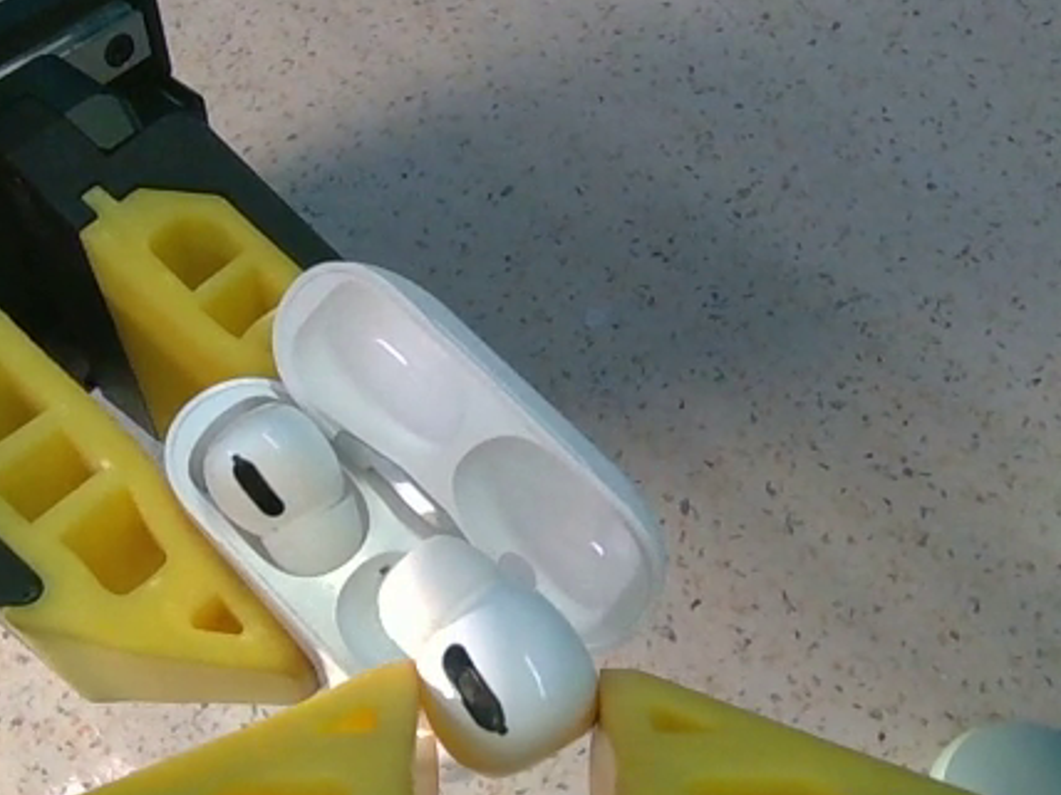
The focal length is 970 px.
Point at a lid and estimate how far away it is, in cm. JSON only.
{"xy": [378, 357], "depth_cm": 12.2}
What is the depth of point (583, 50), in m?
0.385
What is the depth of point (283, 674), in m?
0.121
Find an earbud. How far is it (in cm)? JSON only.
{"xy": [504, 667], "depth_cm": 8.0}
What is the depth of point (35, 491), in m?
0.120
